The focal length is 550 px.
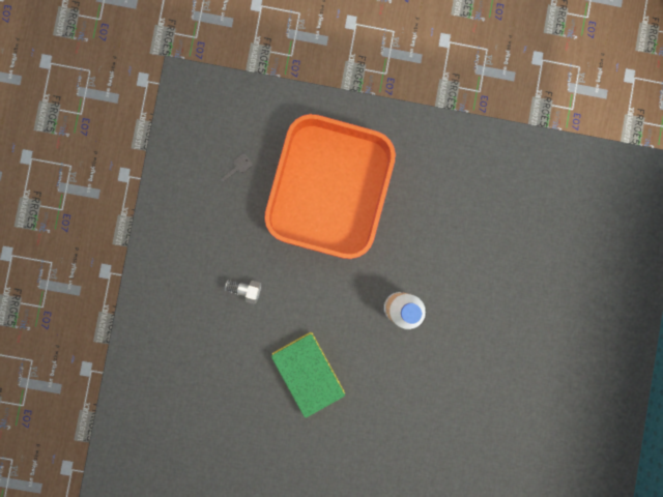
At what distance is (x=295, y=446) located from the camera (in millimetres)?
897

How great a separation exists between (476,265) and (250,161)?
0.413 m

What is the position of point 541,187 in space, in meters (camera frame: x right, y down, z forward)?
(0.352, -0.102, 0.924)

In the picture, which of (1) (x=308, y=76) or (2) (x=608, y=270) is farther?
(1) (x=308, y=76)

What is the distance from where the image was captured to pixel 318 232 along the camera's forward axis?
90.7cm

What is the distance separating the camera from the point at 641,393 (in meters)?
0.918

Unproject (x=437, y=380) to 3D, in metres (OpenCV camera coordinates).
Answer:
(0.175, 0.218, 0.908)

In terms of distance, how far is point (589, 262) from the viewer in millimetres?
923

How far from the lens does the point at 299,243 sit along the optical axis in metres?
0.858

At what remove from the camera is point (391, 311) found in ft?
2.720

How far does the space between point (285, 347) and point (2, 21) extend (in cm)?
132.2

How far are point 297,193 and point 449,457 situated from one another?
50.1 centimetres

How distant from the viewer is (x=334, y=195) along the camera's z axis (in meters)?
0.909

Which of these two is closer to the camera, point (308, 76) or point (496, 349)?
point (496, 349)

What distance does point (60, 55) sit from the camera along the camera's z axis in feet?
5.019

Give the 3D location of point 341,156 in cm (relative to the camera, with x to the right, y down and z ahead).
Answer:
(1.6, -15.2, 91.2)

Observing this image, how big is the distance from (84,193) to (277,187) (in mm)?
884

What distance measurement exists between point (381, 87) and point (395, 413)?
97.7cm

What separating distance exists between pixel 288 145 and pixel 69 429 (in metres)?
1.114

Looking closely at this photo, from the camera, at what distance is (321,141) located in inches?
35.89
